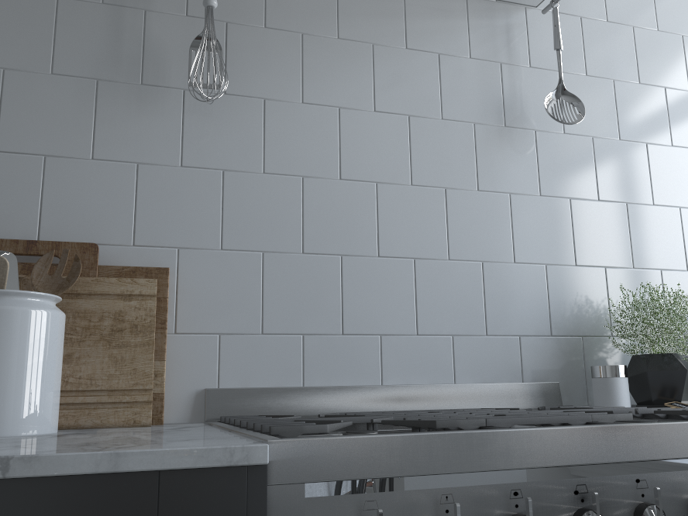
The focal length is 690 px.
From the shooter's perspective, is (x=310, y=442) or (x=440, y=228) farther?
(x=440, y=228)

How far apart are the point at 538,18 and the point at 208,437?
54.2 inches

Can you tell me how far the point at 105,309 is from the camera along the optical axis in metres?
1.22

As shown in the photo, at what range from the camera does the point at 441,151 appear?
1571 mm

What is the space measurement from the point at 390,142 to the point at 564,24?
619mm

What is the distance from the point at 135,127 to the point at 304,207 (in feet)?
1.22

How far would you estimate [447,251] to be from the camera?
5.01 ft

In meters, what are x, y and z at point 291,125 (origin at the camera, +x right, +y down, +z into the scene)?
(-0.11, -0.28, 1.47)

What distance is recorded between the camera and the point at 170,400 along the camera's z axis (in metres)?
1.29

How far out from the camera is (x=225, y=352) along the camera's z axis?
4.40 ft

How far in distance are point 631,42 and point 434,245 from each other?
2.76 feet

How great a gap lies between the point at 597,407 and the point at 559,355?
23 cm

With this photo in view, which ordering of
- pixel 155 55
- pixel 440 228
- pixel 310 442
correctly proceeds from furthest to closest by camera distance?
pixel 440 228 → pixel 155 55 → pixel 310 442

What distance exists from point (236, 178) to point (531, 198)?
70cm

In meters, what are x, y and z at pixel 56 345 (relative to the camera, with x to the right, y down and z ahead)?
(-0.43, 0.13, 1.05)

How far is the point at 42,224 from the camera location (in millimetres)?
1285

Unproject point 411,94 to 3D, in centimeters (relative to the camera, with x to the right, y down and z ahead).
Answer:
(15, -38, 158)

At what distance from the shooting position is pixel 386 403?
1.40 m

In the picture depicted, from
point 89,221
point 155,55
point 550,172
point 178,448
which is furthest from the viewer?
point 550,172

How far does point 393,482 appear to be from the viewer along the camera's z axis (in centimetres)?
77

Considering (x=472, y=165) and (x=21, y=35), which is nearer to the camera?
(x=21, y=35)

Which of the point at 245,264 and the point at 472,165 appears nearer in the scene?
the point at 245,264

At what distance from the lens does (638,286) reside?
5.47 feet
